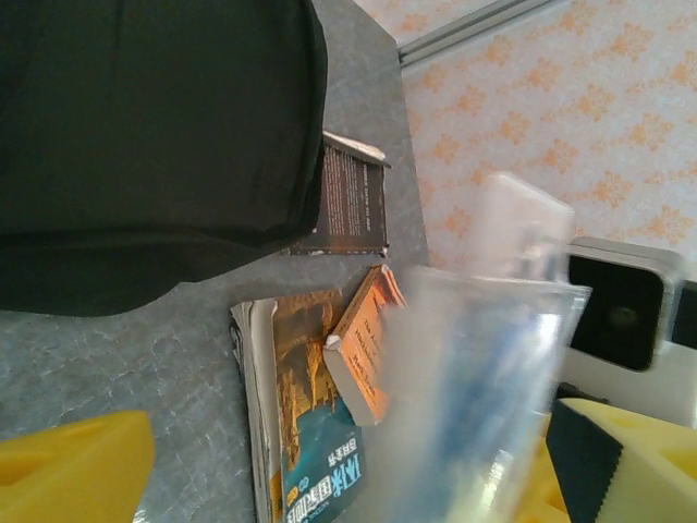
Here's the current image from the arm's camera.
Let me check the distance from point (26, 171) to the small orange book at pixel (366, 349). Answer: Close to 35.6 cm.
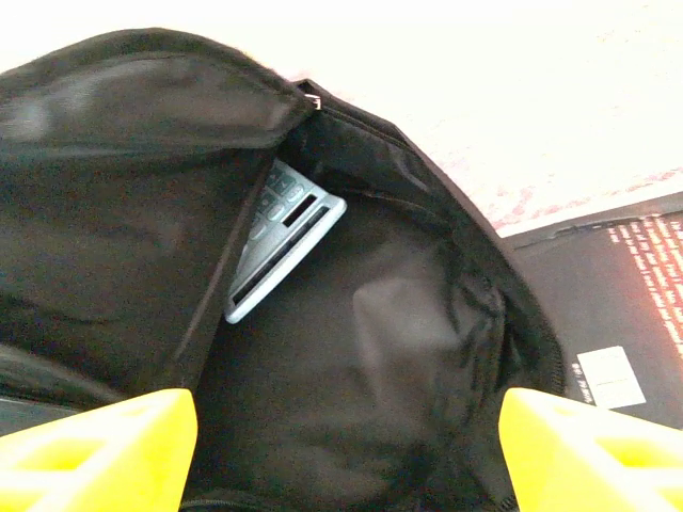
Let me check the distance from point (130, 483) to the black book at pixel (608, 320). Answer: Close to 25.7 cm.
